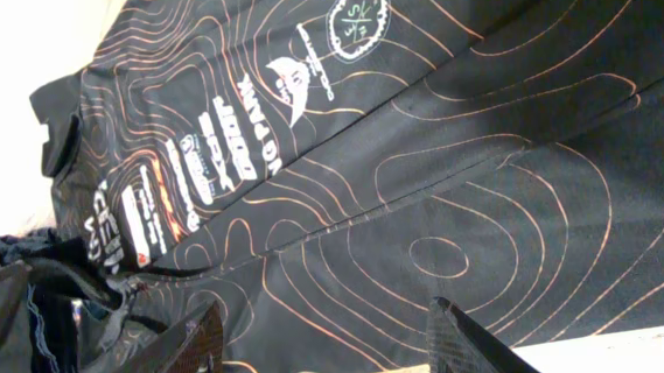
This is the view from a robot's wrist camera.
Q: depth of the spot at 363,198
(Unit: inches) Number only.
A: 8.2
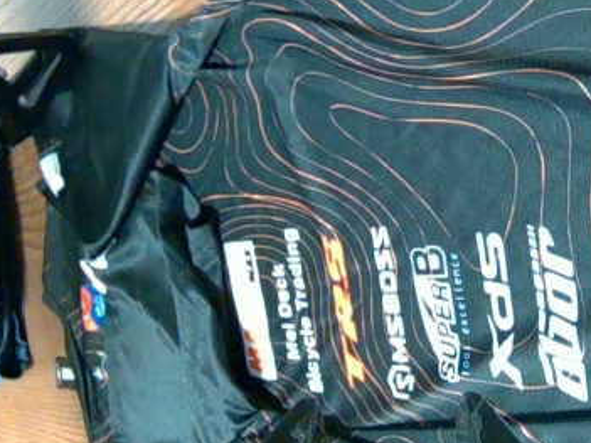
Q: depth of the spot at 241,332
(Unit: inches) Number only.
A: 13.7
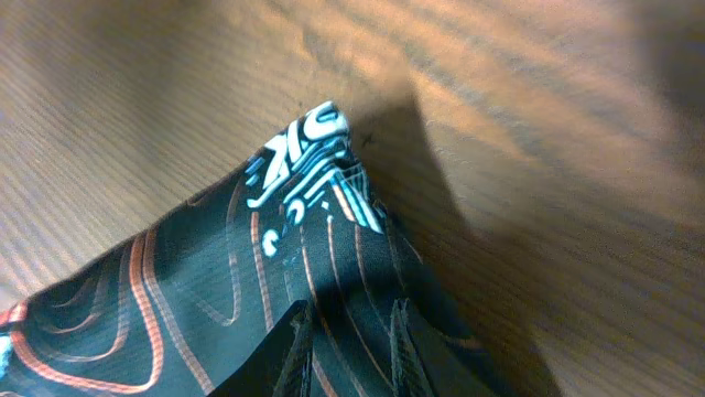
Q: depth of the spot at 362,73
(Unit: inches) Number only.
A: 5.4
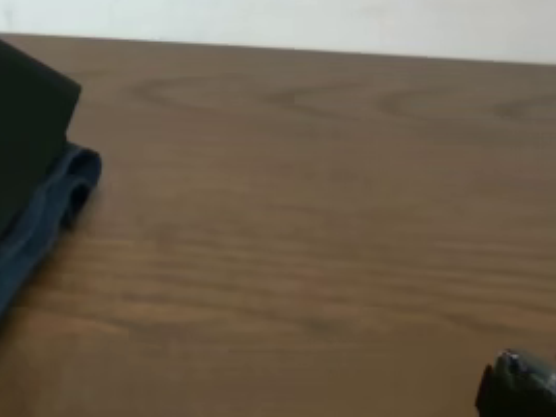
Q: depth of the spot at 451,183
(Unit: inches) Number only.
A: 19.3
